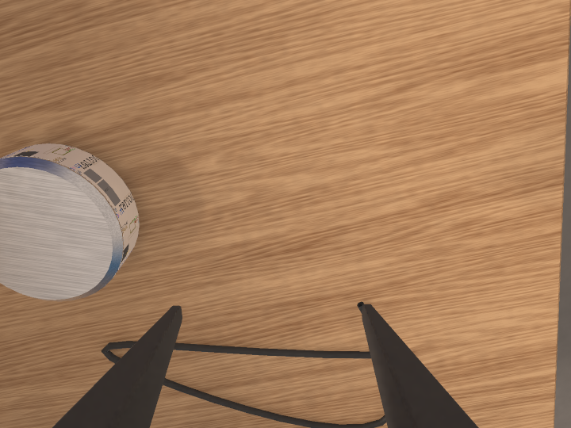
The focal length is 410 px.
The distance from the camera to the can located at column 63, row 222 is 20.7 centimeters.
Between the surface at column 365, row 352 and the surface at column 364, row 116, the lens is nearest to the surface at column 364, row 116.
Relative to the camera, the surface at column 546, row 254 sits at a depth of 25.6 centimeters.
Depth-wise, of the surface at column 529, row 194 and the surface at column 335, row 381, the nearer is the surface at column 529, row 194.
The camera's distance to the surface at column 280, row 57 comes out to 20.9 centimeters.
